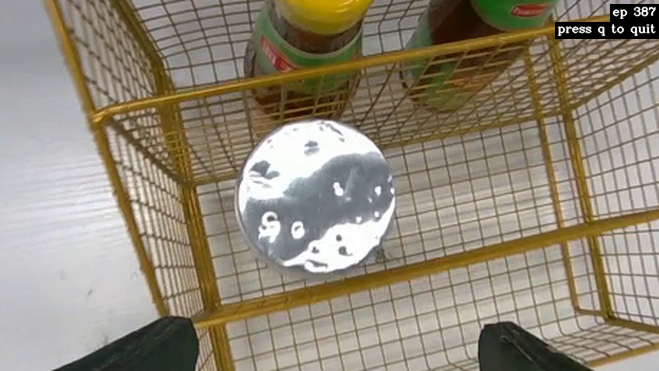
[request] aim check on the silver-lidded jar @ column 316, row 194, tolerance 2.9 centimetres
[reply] Yep
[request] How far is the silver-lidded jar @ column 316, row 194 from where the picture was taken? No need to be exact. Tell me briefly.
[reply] It's 20 centimetres away.
